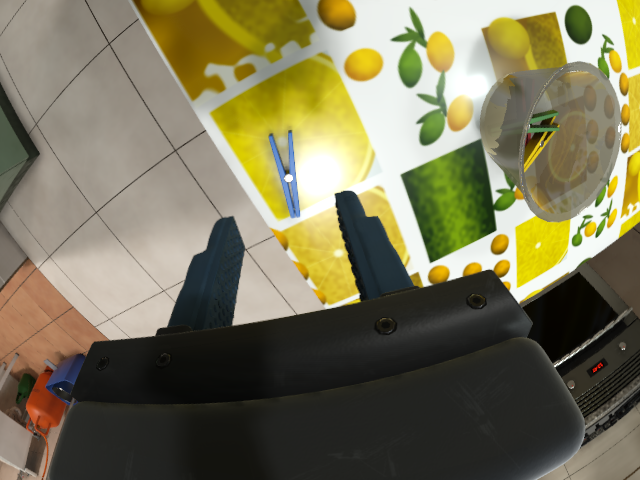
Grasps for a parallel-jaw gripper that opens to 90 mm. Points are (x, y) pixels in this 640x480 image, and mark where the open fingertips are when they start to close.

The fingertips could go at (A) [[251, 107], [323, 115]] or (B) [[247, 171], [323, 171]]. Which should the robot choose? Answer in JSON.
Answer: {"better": "B", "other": "misses"}

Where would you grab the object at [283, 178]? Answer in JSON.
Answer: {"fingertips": [[266, 176], [309, 172]]}

